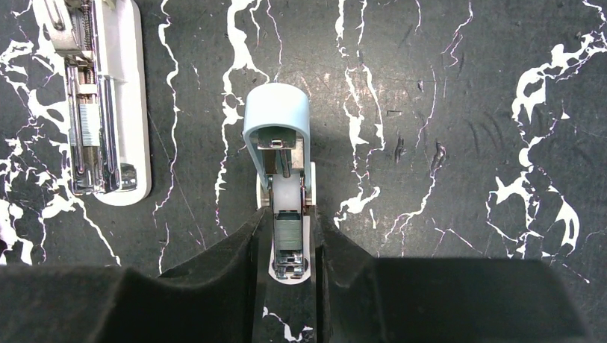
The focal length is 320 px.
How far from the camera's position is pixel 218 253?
89 mm

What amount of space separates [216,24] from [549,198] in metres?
0.198

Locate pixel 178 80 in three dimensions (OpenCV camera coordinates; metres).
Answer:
(-0.065, -0.047, 0.168)

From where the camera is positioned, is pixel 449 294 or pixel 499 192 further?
pixel 499 192

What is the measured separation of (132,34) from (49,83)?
5.7 cm

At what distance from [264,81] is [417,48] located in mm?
80

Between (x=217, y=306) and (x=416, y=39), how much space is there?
154 mm

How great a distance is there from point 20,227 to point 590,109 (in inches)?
12.36

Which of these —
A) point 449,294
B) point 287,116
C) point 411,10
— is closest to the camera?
point 449,294

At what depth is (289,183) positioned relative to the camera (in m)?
0.167

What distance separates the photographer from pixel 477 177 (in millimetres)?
171

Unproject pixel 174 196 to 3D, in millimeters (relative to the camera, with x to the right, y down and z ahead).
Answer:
(-70, 14, 175)

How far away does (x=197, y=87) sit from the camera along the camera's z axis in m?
0.168

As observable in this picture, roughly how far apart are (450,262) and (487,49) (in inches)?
6.57

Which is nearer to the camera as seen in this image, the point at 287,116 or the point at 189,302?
the point at 189,302

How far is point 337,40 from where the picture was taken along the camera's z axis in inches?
6.45

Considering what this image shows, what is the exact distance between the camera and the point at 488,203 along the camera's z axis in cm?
17.3

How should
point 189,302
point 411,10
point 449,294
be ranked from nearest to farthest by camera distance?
point 449,294 → point 189,302 → point 411,10

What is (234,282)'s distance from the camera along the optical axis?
0.084 m

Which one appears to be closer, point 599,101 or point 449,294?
point 449,294

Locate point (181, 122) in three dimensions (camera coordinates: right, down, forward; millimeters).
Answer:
(-64, -26, 170)

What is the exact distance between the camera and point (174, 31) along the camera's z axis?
16.5 centimetres

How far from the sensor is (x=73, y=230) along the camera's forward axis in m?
0.179
